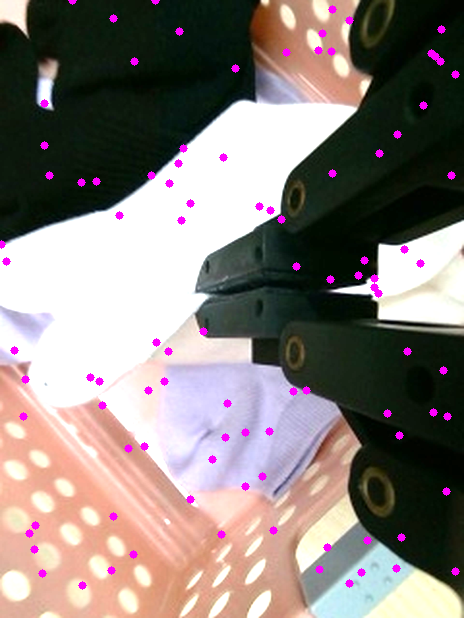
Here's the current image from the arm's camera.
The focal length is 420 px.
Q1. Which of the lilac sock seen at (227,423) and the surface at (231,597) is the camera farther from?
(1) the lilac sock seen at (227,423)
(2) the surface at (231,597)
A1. 1

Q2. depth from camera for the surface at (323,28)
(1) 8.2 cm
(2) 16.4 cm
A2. 2

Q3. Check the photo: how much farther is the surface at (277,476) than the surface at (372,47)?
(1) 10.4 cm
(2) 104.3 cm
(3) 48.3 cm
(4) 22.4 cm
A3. 1

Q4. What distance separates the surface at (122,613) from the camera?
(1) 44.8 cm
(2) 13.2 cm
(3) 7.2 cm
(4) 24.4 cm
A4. 2

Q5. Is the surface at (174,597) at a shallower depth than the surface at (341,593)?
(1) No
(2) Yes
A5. 1

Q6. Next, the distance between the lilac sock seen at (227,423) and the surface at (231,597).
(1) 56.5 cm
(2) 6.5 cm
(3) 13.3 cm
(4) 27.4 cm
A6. 2

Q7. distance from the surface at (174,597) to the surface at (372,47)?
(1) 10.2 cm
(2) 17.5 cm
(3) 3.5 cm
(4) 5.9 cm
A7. 2

